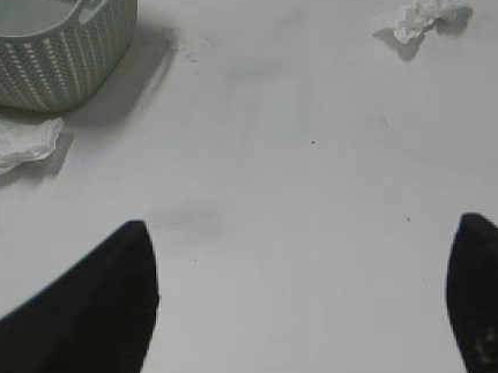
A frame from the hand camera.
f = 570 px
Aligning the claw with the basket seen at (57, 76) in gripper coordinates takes 17.9 cm left and 5.5 cm down.
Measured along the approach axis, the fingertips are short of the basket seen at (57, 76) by 31.2 cm.
